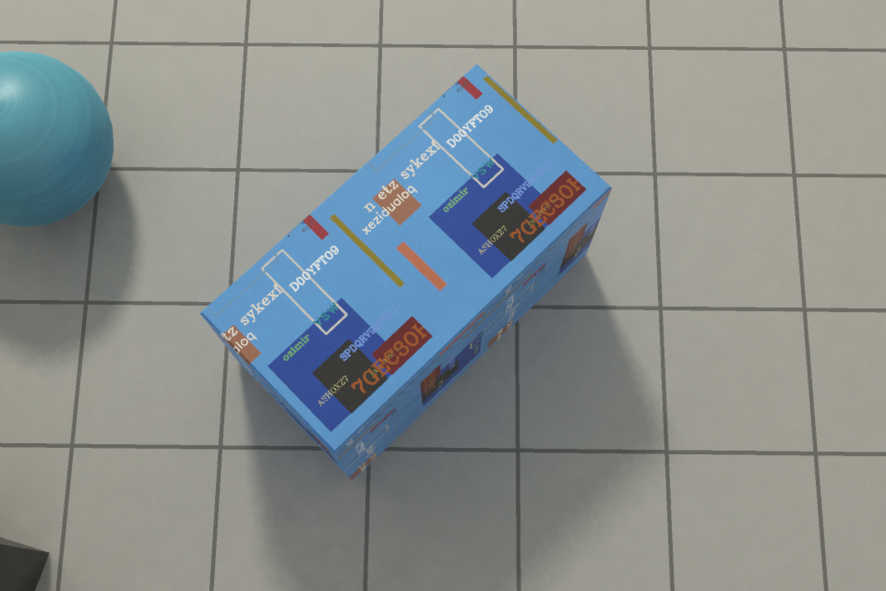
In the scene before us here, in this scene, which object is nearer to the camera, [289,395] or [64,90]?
[289,395]

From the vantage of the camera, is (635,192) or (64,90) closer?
(64,90)

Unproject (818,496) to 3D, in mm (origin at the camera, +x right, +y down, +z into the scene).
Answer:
(143, 76, 439)

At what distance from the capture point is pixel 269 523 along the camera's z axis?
1.433 feet

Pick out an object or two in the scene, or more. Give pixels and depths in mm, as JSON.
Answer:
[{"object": "box", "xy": [412, 270], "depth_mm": 385}]

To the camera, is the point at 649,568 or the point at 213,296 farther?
the point at 213,296

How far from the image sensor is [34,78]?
41.9cm

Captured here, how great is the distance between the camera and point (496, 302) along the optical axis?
15.26 inches

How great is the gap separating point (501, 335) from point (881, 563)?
0.166 metres

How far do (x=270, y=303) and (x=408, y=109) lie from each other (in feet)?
0.446

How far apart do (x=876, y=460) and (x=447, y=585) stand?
17.1cm

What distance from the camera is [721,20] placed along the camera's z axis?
49.4 cm

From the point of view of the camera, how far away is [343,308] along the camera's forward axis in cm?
38.2

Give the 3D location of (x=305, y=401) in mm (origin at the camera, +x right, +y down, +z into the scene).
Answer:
(-44, 34, 373)

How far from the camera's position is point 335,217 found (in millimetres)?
390

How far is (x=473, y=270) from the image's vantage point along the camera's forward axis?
1.264 feet

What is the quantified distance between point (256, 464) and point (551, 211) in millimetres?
152

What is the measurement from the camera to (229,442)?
0.445 m
